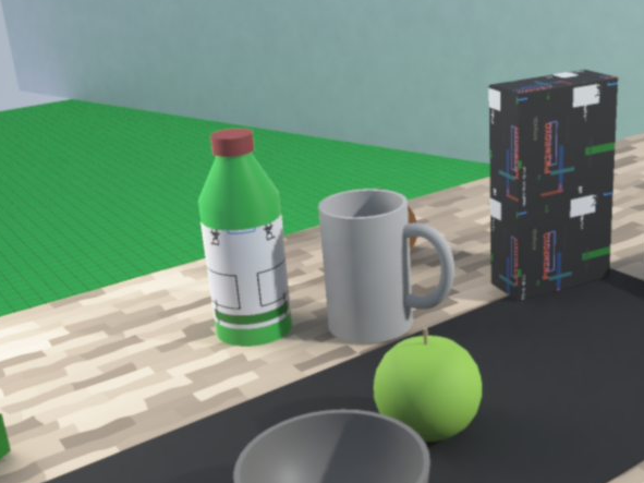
what depth is the mug at (374, 265) at
Use metres.
approximately 0.641m
How far away does the point at (536, 229) sit from the point where this was shot, in metres?
approximately 0.691m
distance from camera to the box at (551, 181), in metres?
approximately 0.682m
Estimate the real-world distance between the box at (551, 181) and the mug at (374, 265). Use metres.
approximately 0.159m
the point at (599, 198) further than 0.3m from cam
Write 1 for yes and 0 for no.
1
